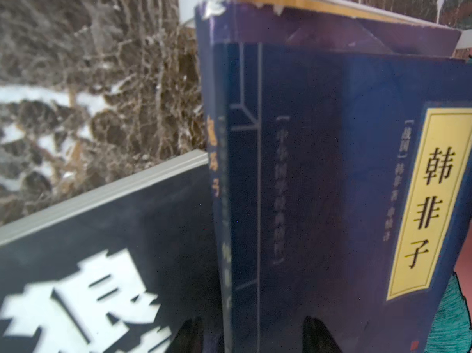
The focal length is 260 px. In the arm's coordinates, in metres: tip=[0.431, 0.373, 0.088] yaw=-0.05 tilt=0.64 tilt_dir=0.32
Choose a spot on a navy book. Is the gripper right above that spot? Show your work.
Navy book: pixel (372, 168)
Spot straight below the gripper: (236, 322)
Error right in the image ~ 0.050 m
Error up in the image ~ 0.053 m
Image right, in the arm's axes = (cos(yaw), sin(yaw)) = (cos(-0.05), sin(-0.05)) = (0.999, -0.050)
Image up, in the arm's axes = (-sin(yaw), cos(yaw)) = (0.050, 0.999)
Move = error right * image right + error up * image up = 0.050 * (0.999, -0.050) + 0.053 * (0.050, 0.999) = (0.053, 0.050) m
Goal = tip + move = (0.431, 0.373) + (0.053, 0.050) = (0.484, 0.423) m
Length of the move = sqrt(0.053**2 + 0.050**2) = 0.073 m
Lined up (within 0.02 m)? 0.073 >= 0.02, so no
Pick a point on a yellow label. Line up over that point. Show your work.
Yellow label: pixel (450, 124)
Spot straight below the gripper: (236, 322)
Error right in the image ~ 0.089 m
Error up in the image ~ 0.068 m
Image right, in the arm's axes = (cos(yaw), sin(yaw)) = (cos(-0.05), sin(-0.05)) = (0.999, -0.050)
Image up, in the arm's axes = (-sin(yaw), cos(yaw)) = (0.050, 0.999)
Move = error right * image right + error up * image up = 0.089 * (0.999, -0.050) + 0.068 * (0.050, 0.999) = (0.092, 0.063) m
Goal = tip + move = (0.431, 0.373) + (0.092, 0.063) = (0.523, 0.436) m
Length of the move = sqrt(0.092**2 + 0.063**2) = 0.112 m
Lined up before moving (within 0.02 m)? 0.112 >= 0.02, so no
